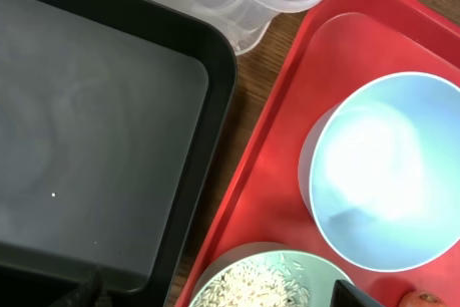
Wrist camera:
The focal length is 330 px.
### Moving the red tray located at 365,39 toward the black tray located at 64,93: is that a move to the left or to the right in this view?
left

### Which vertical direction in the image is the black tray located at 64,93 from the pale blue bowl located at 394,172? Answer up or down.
up

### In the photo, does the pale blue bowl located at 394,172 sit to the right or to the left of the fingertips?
right

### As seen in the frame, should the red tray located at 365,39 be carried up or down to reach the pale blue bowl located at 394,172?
down

